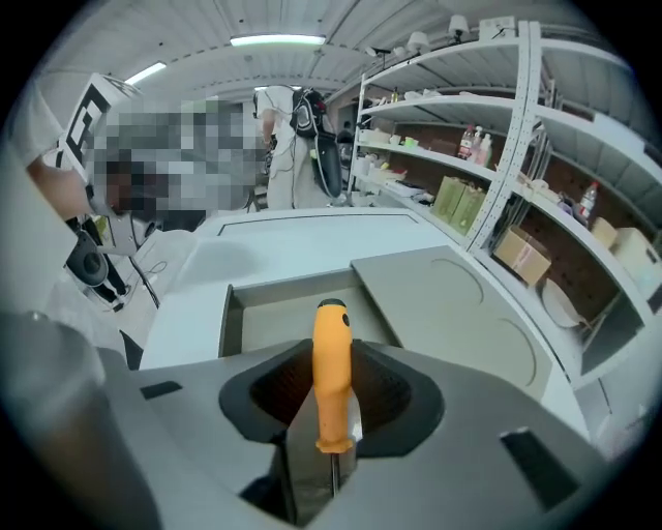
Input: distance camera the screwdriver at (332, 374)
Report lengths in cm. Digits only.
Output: 9
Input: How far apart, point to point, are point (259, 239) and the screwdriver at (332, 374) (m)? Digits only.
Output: 0.27
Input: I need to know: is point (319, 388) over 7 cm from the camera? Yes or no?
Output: Yes
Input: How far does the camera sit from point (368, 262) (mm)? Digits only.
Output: 175
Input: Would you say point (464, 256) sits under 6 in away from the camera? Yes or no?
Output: No
